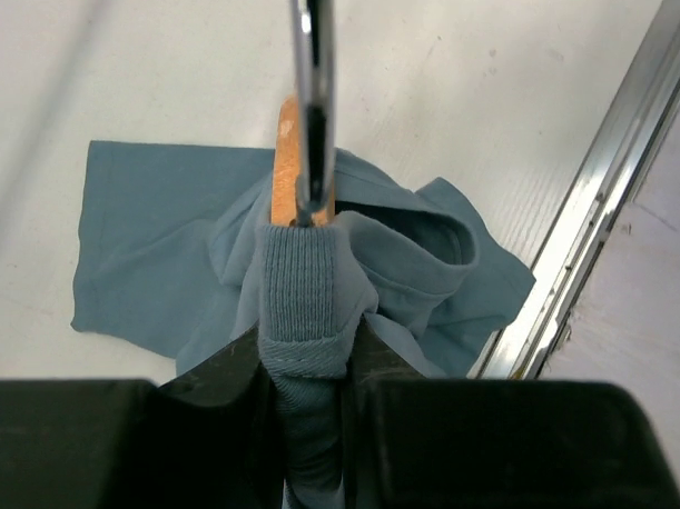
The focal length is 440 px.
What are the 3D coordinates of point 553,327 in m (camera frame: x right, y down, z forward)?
(0.176, 0.060, 0.360)

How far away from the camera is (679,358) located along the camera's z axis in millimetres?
343

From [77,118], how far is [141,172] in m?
0.09

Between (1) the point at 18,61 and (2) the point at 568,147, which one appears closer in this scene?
(2) the point at 568,147

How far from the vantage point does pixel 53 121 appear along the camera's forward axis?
1.423 ft

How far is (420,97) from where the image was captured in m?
0.39

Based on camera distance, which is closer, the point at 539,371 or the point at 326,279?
the point at 326,279

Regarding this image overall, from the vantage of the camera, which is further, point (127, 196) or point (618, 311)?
point (127, 196)

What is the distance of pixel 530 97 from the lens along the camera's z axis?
37.4 cm

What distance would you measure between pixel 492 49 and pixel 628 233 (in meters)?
0.19

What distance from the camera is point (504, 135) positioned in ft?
1.23

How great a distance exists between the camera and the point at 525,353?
0.36 metres

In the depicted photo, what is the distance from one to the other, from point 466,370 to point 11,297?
1.444 feet

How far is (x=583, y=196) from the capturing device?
36.4 cm

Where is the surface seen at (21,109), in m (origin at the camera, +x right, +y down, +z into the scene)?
(-0.326, -0.149, 0.440)

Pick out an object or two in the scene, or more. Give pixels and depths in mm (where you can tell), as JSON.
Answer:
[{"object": "t-shirt", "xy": [154, 249], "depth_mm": 409}, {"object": "hanger", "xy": [285, 155]}]

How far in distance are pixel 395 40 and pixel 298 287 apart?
0.38 meters

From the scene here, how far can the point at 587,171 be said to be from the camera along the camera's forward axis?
365 millimetres
